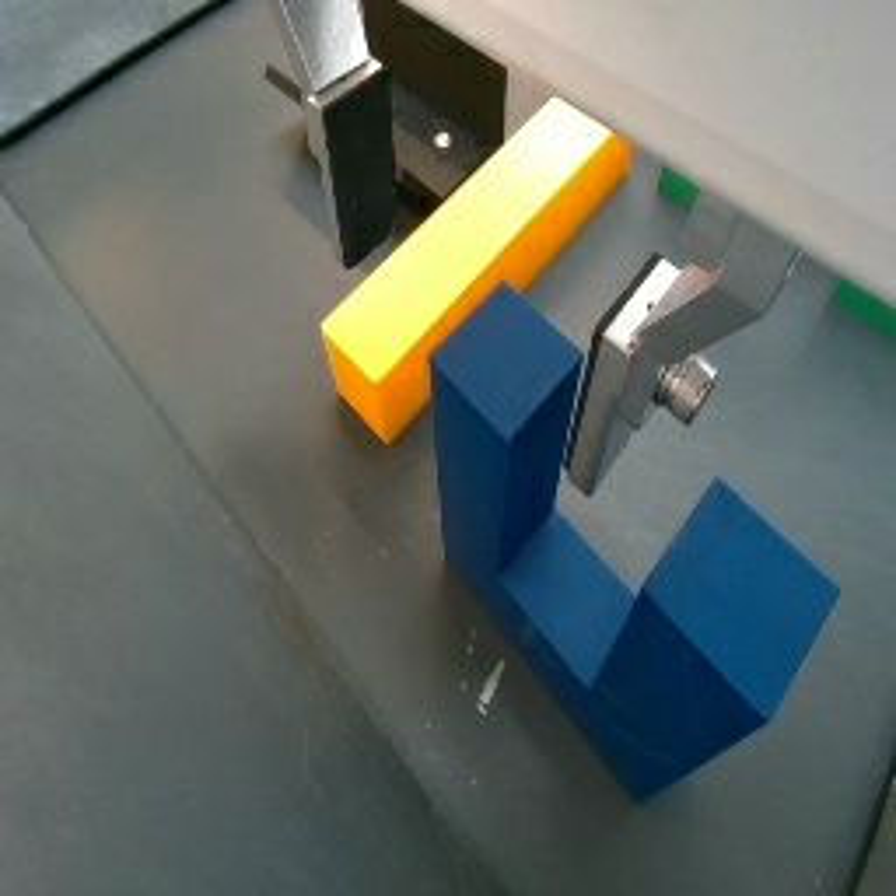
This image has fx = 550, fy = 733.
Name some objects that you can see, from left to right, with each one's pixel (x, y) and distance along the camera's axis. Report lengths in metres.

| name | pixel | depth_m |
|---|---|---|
| yellow rectangular block | [544, 183] | 0.271 |
| blue U-shaped block | [666, 677] | 0.129 |
| green block | [677, 187] | 0.310 |
| green block | [855, 299] | 0.269 |

